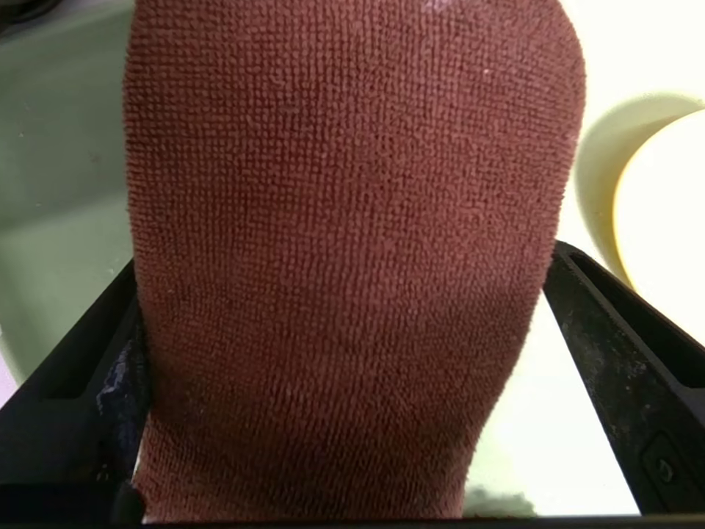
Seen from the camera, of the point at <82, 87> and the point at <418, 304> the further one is the point at <82, 87>.
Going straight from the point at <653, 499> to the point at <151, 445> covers 9.2 centimeters.
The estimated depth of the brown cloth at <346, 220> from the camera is 7.2 centimeters.
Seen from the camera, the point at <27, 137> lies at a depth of 12.1 centimeters.
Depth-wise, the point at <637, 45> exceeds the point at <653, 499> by 4.0 centimeters.
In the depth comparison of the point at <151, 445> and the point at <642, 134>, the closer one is the point at <151, 445>.
